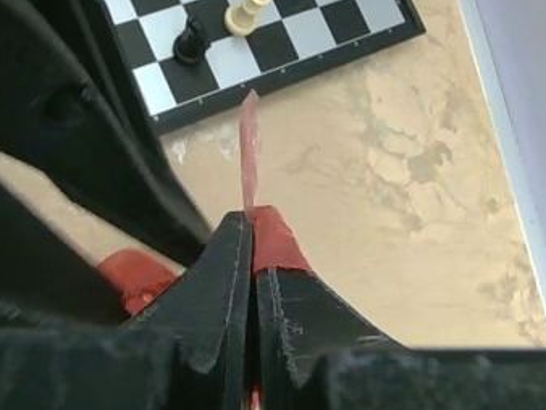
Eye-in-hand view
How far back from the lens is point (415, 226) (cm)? Somewhere near 52.7 cm.
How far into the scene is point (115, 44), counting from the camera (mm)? The depth is 154 mm.
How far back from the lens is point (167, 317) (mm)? That's 87 mm.
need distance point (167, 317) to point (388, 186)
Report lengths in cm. I get 45.0 cm.
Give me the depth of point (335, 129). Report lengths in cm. 51.4 cm, roughly.
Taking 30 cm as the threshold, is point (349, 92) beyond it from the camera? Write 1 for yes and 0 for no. 1
